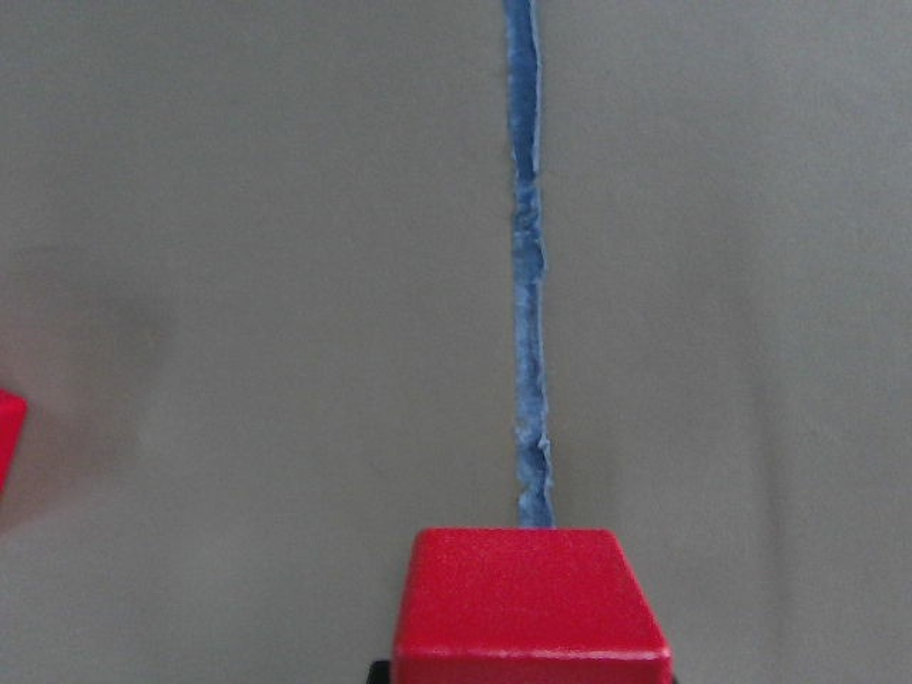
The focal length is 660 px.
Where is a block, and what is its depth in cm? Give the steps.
Position in the image: (505, 606)
Edge pixels: (402, 606), (649, 606)
Span in pixels = 649 - 402 = 247 px
Actual span ≈ 4.6 cm
Depth = focal length · actual span / span in pixels = 660 · 4.6 / 247 = 12.3 cm
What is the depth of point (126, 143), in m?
0.19
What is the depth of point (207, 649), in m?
0.20
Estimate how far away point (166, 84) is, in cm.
18.7
